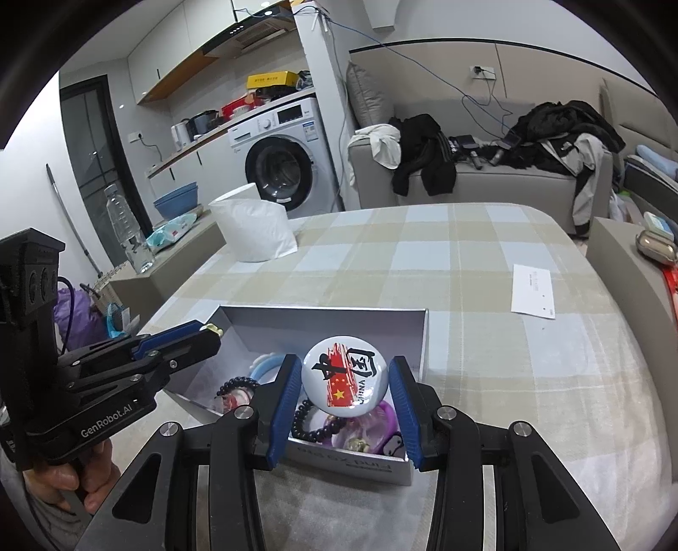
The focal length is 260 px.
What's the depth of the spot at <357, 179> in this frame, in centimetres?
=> It's roughly 112.0 centimetres from the lens.
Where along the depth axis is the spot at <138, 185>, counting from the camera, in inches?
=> The camera is 63.4 inches from the spot at <138, 185>.
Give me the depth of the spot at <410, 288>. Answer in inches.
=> That's 11.1 inches.
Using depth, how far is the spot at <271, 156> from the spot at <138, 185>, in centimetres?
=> My estimate is 144.4 centimetres.
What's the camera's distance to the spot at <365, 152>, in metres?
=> Roughly 1.023 metres from the viewpoint.
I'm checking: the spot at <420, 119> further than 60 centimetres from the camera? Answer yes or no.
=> yes
